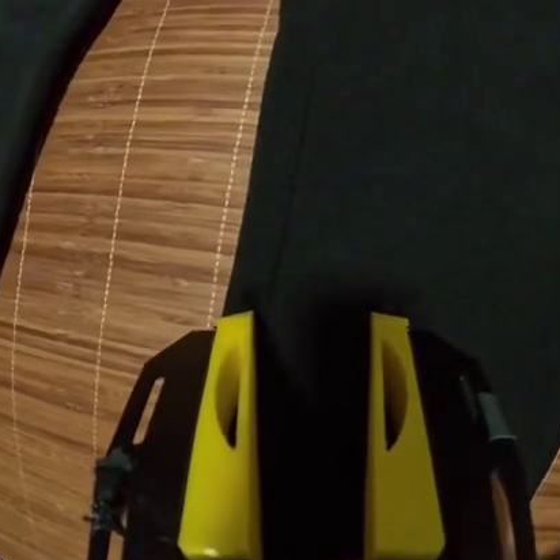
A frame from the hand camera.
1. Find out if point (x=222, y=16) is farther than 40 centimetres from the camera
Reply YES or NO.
NO
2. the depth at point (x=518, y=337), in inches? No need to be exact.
6 inches
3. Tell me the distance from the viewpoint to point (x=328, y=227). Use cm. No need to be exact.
18 centimetres
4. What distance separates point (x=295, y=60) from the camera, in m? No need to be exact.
0.18 metres
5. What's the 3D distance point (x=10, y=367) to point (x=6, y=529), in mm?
165 millimetres
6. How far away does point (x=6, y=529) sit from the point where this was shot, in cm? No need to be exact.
24 centimetres
